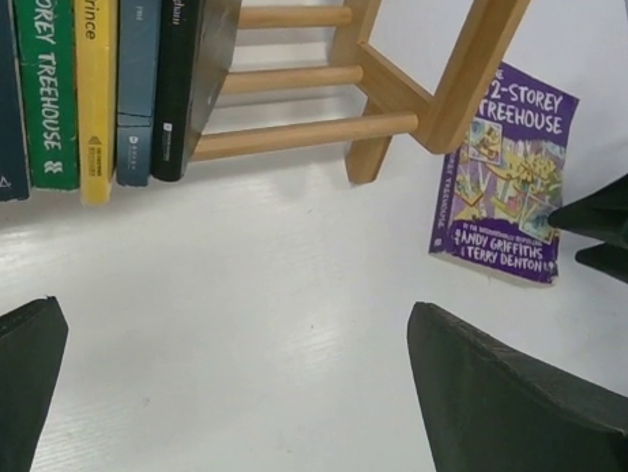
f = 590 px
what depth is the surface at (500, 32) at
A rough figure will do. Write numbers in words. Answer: thirty-five centimetres
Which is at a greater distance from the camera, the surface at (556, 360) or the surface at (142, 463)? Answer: the surface at (556, 360)
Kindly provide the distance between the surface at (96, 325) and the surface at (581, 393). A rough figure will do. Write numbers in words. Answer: thirty-five centimetres
